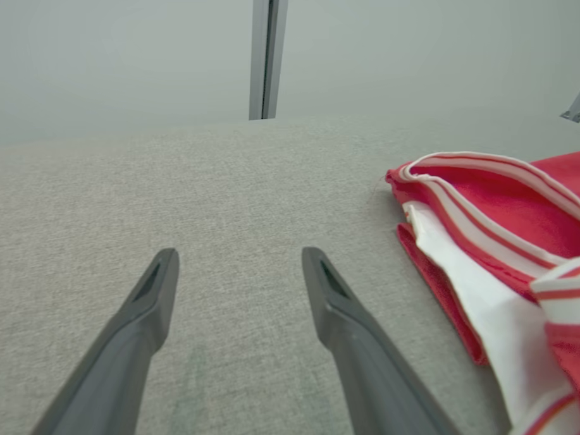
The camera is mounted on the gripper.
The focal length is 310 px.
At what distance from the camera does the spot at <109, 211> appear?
19.8 centimeters.
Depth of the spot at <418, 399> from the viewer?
I'd say 5.9 centimeters.
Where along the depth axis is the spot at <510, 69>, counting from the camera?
86.8 centimeters or so.
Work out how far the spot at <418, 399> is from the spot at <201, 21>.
Looks like 62.8 centimeters.
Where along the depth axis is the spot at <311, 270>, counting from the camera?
Approximately 9.5 centimeters.
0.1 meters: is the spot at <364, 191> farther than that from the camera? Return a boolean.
true
